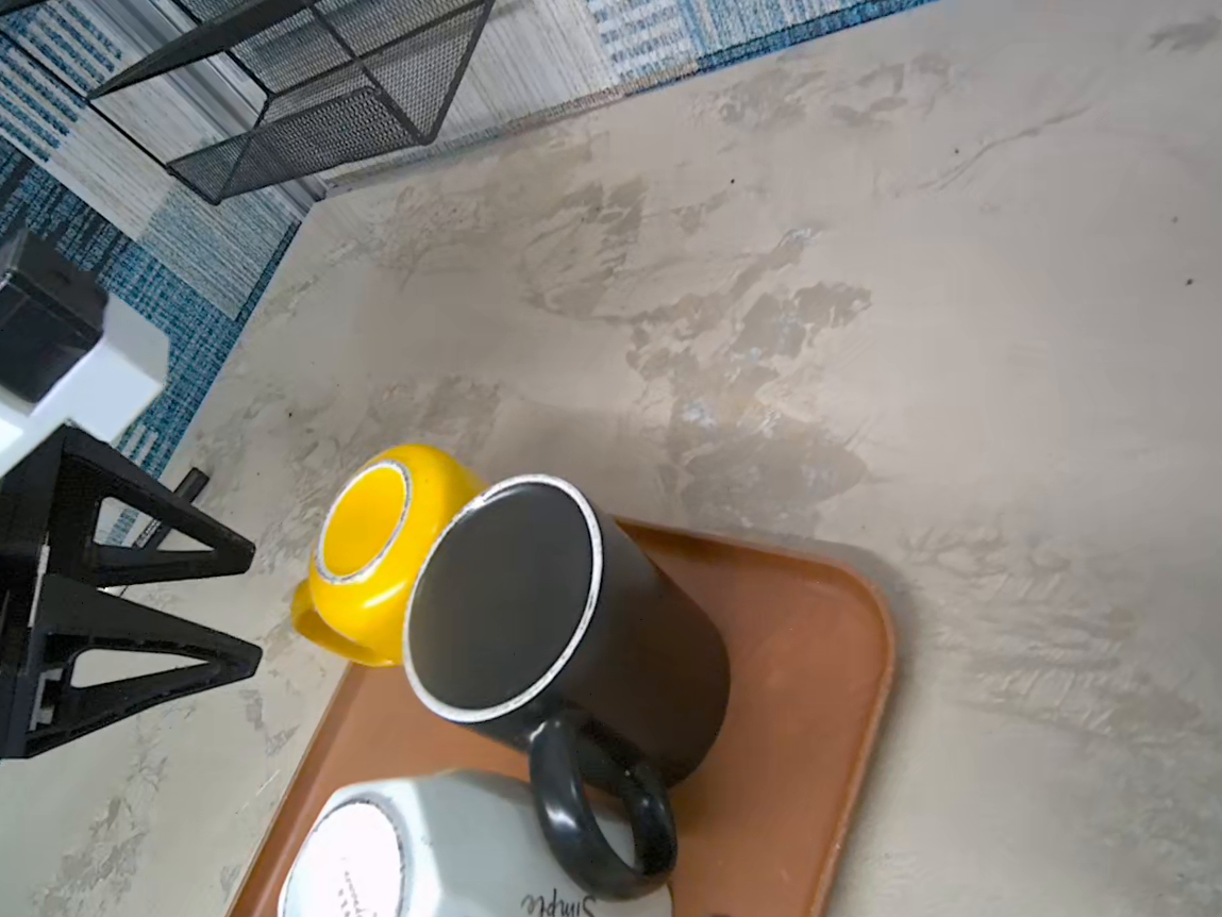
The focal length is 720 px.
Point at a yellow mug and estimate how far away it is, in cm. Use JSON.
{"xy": [409, 490], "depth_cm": 27.1}
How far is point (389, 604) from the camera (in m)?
0.265
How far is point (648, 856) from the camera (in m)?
0.229
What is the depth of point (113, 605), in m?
0.250
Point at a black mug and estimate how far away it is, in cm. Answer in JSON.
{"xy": [566, 650], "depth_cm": 20.2}
